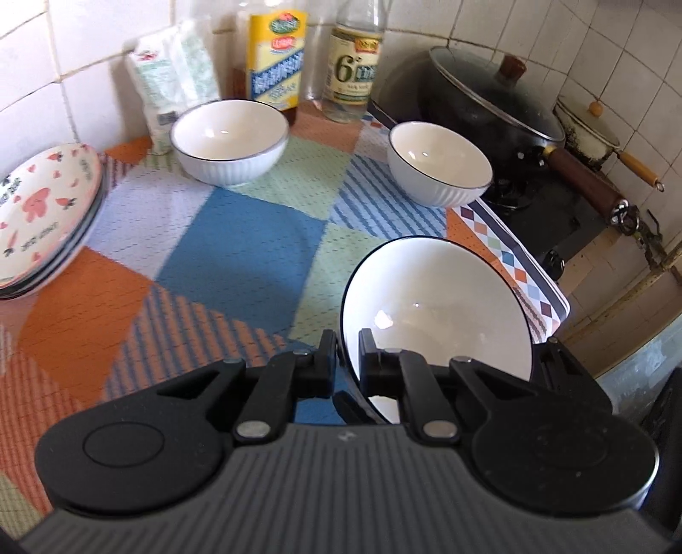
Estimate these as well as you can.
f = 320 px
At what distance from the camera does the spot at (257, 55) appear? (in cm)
28.2
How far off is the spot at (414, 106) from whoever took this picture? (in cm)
56.2
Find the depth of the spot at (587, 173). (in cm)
25.7
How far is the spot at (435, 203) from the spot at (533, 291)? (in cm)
14.9
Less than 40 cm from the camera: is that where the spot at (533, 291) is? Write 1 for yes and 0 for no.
1
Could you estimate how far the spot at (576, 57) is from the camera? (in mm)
646
